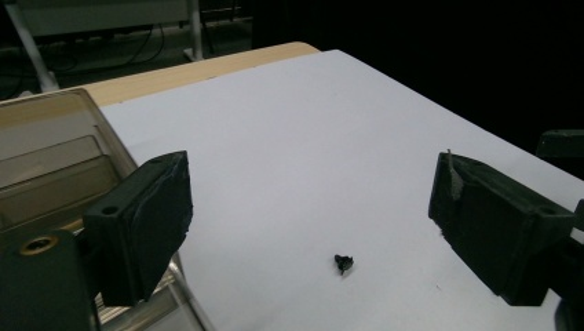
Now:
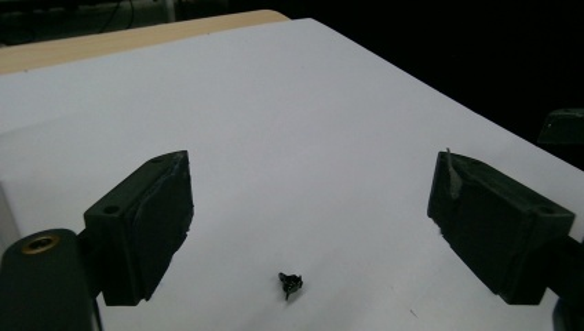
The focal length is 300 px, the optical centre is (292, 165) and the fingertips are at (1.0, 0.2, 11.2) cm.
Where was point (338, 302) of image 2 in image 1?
[380, 278]
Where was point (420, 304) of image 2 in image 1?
[444, 281]
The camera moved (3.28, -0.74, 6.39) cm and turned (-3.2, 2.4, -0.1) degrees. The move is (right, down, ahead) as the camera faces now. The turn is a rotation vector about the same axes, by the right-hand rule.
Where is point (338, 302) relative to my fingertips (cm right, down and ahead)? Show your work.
Match in image 1: (380, 278)
Lens distortion: small
Without the rotation = (380, 278) rotated by (3.2, -2.4, 0.1) degrees = (365, 258)
Parallax in y = 258 - 302 = -44 px
Pixels from centre = 258 - 165 = 93 px
Depth = (focal length * move down - pixels from centre * move ahead) / parallax = (300 * (-0.74) - 93 * 6.39) / (-44) = (-222 - 594.27) / (-44) = -816.27 / (-44) = 18.6 cm
Right of the camera = (x - centre x) * depth / focal length = (338 - 292) * 18.6 / 300 = 2.9 cm
Down from the camera = (y - centre y) * depth / focal length = (302 - 165) * 18.6 / 300 = 8.5 cm
Offset = (right, down, depth) - fingertips = (2.9, 8.5, 18.6) - (1.0, 0.2, 11.2) = (1.9, 8.3, 7.4) cm
Between the fingers? no
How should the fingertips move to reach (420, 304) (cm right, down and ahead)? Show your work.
Match in image 1: (444, 281)
Lens distortion: small
Without the rotation = (444, 281) rotated by (3.2, -2.4, 0.1) degrees = (426, 260)
Parallax in y = 260 - 304 = -44 px
Pixels from centre = 260 - 165 = 95 px
Depth = (focal length * move down - pixels from centre * move ahead) / parallax = (300 * (-0.74) - 95 * 6.39) / (-44) = (-222 - 607.05) / (-44) = -829.05 / (-44) = 18.8 cm
Right of the camera = (x - centre x) * depth / focal length = (420 - 292) * 18.8 / 300 = 8.0 cm
Down from the camera = (y - centre y) * depth / focal length = (304 - 165) * 18.8 / 300 = 8.7 cm
Offset = (right, down, depth) - fingertips = (8.0, 8.7, 18.8) - (1.0, 0.2, 11.2) = (7.0, 8.5, 7.6) cm
Between the fingers? no
